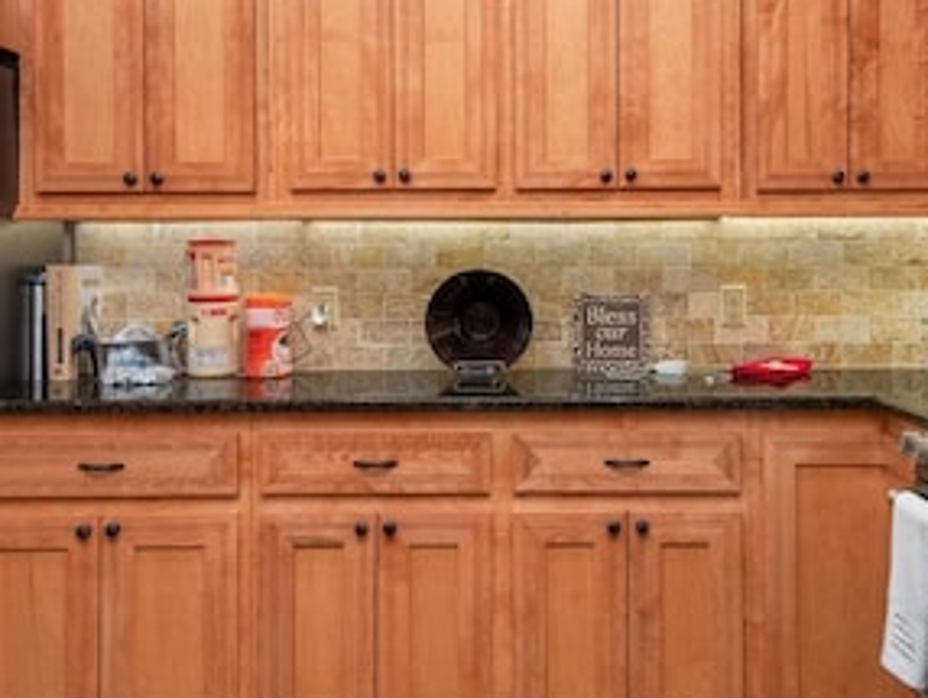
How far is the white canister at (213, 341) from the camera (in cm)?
294.3
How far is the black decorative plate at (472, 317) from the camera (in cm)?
298.4
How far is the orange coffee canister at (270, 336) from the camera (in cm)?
295.3
